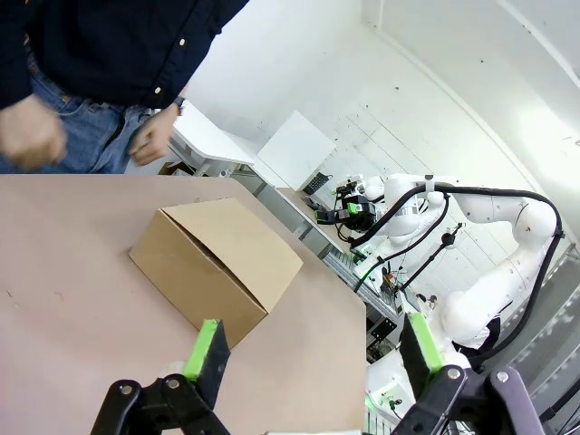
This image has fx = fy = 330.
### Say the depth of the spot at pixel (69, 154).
~0.49 m

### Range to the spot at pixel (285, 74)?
~2.90 m

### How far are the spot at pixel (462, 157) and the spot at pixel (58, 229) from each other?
~3.50 m

